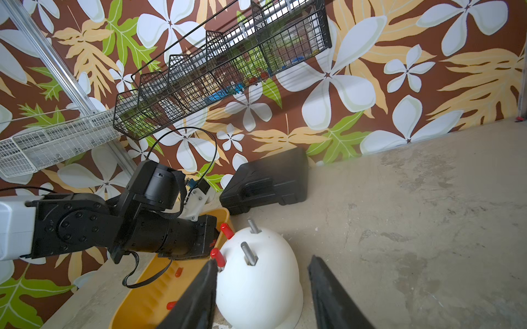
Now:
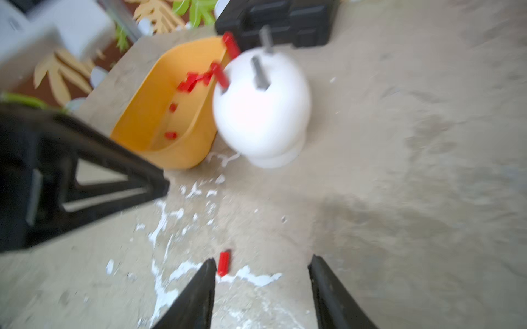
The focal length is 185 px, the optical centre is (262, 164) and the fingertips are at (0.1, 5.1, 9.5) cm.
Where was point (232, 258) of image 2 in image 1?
out of view
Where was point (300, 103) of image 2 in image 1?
[287, 270]
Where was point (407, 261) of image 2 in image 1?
out of view
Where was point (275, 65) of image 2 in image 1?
[261, 242]
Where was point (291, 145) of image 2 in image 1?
[287, 313]
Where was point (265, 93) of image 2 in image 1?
[254, 269]
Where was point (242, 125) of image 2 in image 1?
[238, 299]
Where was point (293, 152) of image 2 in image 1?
[292, 319]
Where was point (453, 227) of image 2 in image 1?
out of view
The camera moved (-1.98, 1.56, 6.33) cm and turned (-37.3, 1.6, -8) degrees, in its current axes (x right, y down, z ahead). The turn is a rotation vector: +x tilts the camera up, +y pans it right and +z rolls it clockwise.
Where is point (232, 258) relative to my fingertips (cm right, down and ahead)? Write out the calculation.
Match in image 1: out of view, so can't triangulate
Estimated depth ≈ 21.9 cm
Right of the camera ≈ -3.5 cm
Down from the camera ≈ 10.4 cm
Offset = (right, down, depth) − fingertips = (-3.5, 10.4, 21.9) − (0.1, 5.1, 9.5) = (-3.6, 5.3, 12.4) cm
Between the fingers? no
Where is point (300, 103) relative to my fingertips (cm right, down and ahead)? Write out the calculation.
Match in image 1: (287, 270)
Lens distortion: small, but non-square pixels can throw off triangulation
Estimated depth ≈ 18.9 cm
Right of the camera ≈ 3.9 cm
Down from the camera ≈ -5.8 cm
Offset = (right, down, depth) − fingertips = (3.9, -5.8, 18.9) − (0.1, 5.1, 9.5) = (3.8, -10.9, 9.4) cm
Between the fingers? no
